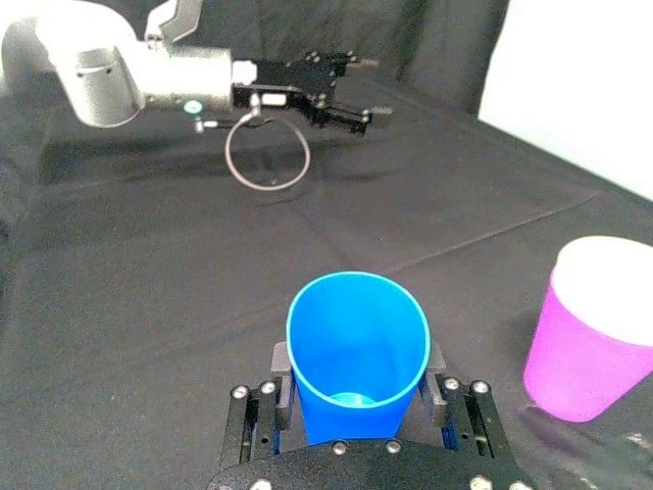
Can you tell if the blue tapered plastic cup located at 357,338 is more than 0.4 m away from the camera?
Nope.
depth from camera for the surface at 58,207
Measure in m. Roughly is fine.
Approximately 0.40 m.
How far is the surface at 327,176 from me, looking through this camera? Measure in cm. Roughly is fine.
Approximately 46 cm.
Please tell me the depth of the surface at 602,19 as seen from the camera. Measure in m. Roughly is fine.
Approximately 0.67 m.
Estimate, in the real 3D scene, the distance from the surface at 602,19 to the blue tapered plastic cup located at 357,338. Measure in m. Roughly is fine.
Approximately 0.78 m.
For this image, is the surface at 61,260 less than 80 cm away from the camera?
Yep.
